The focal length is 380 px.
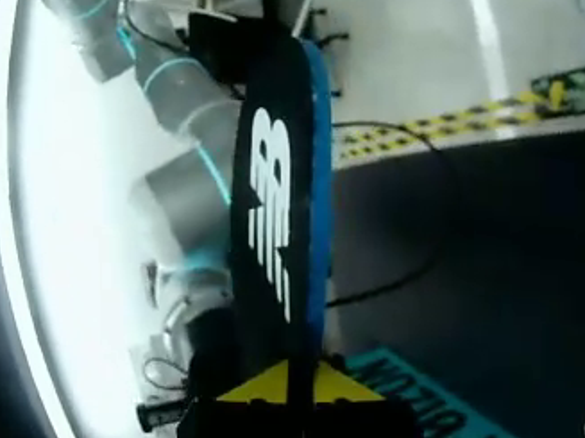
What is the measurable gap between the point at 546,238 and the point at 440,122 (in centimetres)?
130.1

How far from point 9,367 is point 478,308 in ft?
11.070

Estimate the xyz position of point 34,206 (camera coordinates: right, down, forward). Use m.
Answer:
(-2.081, -0.102, 2.539)

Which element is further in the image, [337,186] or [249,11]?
[249,11]

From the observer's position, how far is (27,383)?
2188mm

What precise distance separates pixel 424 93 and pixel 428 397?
1413 mm

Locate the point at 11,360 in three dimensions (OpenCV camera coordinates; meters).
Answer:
(-2.320, 1.152, 2.312)

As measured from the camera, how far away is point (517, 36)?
1032 mm

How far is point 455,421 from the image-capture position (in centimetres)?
47.2

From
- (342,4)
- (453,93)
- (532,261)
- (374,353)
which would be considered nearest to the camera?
(532,261)

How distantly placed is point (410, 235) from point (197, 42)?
1.801m

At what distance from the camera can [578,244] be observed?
1.038ft

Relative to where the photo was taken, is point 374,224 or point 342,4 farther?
point 342,4

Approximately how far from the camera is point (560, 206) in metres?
0.336

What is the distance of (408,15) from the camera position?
61.68 inches

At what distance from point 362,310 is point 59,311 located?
282.2cm

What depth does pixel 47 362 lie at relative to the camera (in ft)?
8.589

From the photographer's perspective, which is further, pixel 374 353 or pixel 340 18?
pixel 340 18

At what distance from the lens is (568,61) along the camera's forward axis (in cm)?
86.8

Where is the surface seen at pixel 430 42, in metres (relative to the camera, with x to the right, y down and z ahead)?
(0.610, -0.796, 1.479)

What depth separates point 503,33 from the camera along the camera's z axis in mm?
1090

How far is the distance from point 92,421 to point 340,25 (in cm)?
381.5

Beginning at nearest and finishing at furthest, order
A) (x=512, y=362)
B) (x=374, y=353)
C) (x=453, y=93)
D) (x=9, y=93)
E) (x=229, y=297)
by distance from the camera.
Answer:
(x=229, y=297)
(x=512, y=362)
(x=374, y=353)
(x=453, y=93)
(x=9, y=93)
